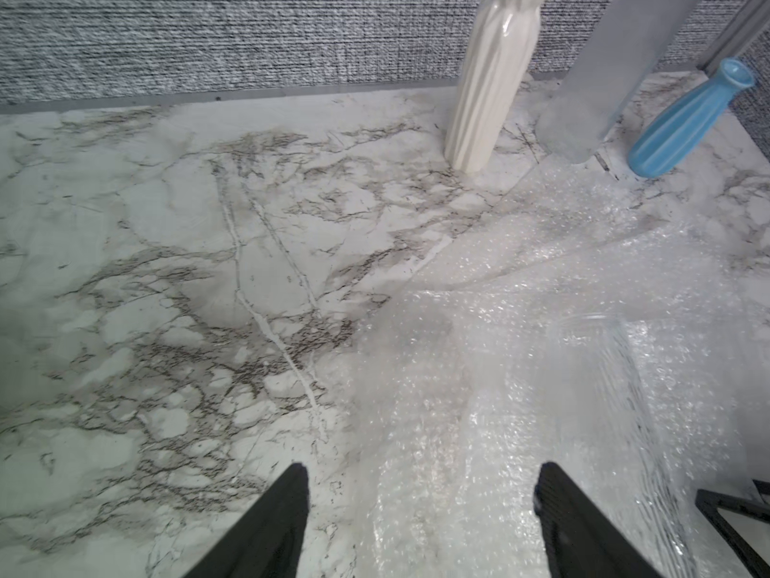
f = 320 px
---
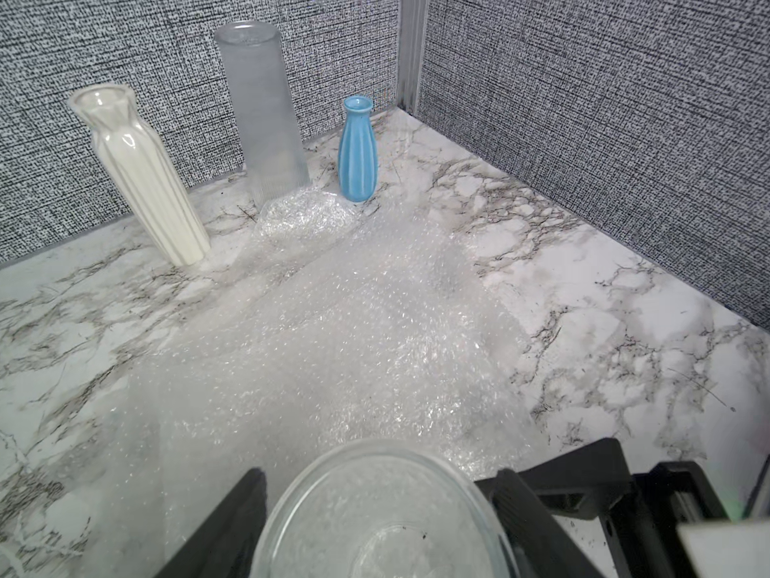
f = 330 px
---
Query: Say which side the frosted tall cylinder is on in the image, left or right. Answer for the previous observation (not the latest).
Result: right
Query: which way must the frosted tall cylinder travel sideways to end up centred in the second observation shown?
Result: right
